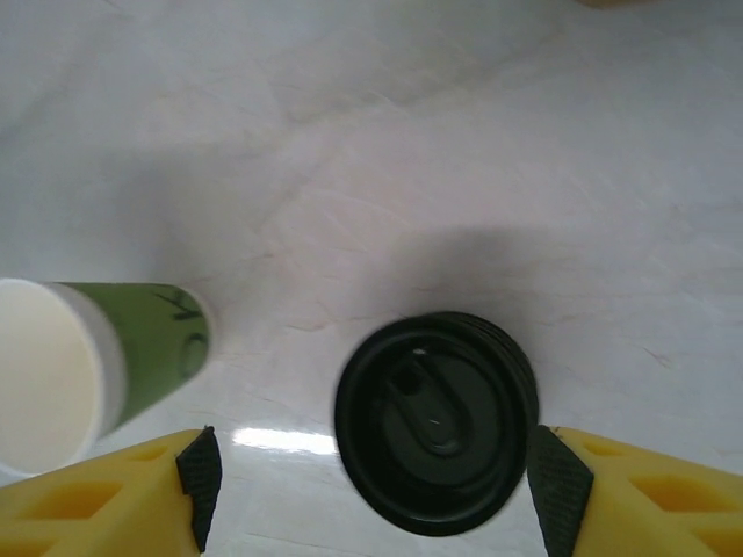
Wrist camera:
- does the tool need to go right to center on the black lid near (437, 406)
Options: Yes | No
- Yes
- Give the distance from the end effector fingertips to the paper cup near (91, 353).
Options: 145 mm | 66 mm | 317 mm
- 145 mm
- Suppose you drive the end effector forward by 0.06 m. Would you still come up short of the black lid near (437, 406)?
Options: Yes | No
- Yes
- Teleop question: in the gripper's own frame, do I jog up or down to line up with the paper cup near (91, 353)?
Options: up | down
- down
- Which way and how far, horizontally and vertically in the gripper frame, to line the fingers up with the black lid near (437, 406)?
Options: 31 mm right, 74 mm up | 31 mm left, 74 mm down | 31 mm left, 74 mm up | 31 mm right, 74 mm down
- 31 mm right, 74 mm down
